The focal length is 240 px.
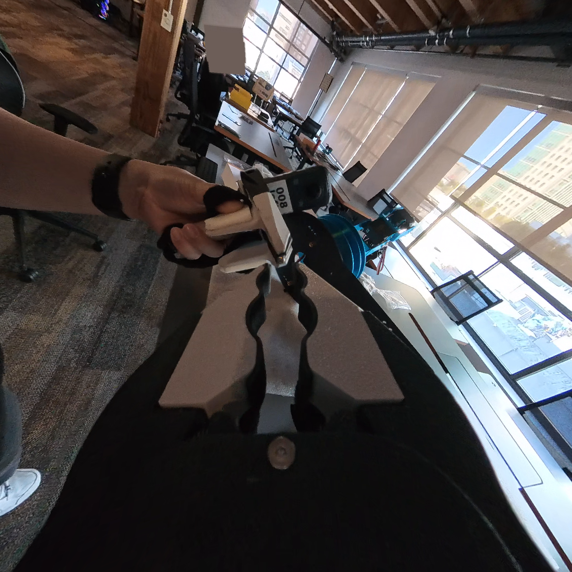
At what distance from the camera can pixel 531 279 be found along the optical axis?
2878mm

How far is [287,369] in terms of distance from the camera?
308mm

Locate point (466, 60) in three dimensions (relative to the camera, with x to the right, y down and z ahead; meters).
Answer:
(2.992, -3.754, 3.986)

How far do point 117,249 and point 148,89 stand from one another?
2.191m

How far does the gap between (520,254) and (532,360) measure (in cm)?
129.3

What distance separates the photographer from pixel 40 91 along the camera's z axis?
2316mm

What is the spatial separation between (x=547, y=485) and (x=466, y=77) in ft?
18.801

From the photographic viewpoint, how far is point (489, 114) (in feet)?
11.903

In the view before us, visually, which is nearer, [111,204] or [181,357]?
[181,357]

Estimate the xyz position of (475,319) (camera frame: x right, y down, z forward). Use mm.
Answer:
(2569, 458, 3251)

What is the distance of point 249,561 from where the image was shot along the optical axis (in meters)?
0.038

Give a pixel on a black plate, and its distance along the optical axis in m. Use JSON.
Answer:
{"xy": [325, 263], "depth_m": 0.319}

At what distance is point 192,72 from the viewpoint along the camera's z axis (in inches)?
79.43

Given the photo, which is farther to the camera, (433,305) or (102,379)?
(433,305)

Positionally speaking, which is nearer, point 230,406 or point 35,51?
point 230,406

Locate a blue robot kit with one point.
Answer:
[343,241]

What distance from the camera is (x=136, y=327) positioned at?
1.302 m

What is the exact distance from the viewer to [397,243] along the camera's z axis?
463.5 centimetres

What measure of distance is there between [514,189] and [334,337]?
4.600 metres
